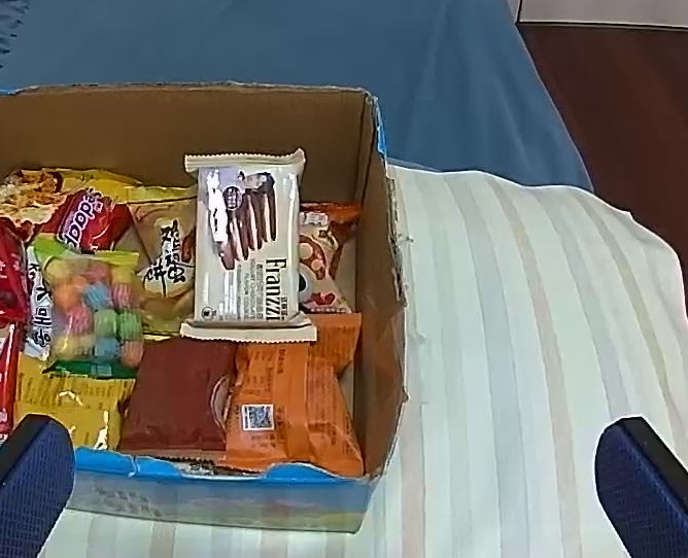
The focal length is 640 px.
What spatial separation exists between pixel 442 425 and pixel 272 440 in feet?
0.36

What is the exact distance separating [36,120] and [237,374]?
0.23 metres

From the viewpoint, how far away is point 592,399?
1.271 feet

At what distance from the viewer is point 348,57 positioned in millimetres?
1085

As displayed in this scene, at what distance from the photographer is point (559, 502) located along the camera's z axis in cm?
35.5

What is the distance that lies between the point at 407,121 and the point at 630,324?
24.74 inches

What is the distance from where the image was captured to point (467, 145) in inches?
37.14

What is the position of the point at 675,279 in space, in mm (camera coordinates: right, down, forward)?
(281, 4, 492)

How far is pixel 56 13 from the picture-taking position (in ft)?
3.98

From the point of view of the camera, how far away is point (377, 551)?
1.126 ft

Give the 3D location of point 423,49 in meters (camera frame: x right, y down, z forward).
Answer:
(0.143, -0.403, 1.075)

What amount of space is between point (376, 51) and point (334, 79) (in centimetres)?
10.3

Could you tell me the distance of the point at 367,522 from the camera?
0.35m

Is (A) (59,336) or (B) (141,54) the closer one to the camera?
(A) (59,336)

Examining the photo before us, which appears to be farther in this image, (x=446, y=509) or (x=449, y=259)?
(x=449, y=259)

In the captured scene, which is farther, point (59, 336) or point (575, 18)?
point (575, 18)

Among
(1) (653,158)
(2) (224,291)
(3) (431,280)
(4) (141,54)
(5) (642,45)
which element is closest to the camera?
(2) (224,291)

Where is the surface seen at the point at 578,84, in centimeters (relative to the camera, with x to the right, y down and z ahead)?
(69.4, -56.3, 173.4)

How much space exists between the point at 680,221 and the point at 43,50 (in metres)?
1.54

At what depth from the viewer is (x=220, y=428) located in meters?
0.33

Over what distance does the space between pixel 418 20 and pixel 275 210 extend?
2.936 feet

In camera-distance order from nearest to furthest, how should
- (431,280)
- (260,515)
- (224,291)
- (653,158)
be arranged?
(260,515), (224,291), (431,280), (653,158)

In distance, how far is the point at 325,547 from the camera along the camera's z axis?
344mm
